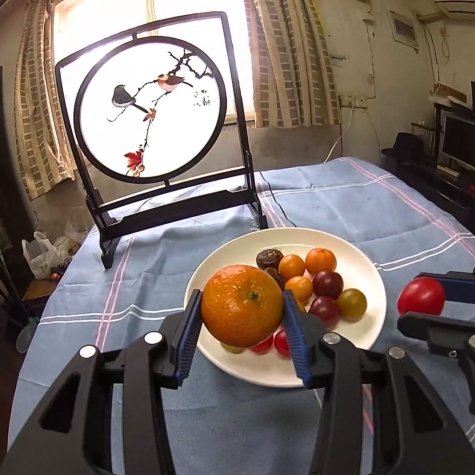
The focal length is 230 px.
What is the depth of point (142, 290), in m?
0.33
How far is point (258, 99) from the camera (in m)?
0.83
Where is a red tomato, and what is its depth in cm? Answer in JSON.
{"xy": [422, 296], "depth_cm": 8.8}
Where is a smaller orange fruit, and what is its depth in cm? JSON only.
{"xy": [292, 266], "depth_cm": 29.0}
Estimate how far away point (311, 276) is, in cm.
29.9
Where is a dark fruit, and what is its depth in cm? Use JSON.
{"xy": [327, 282], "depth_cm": 25.2}
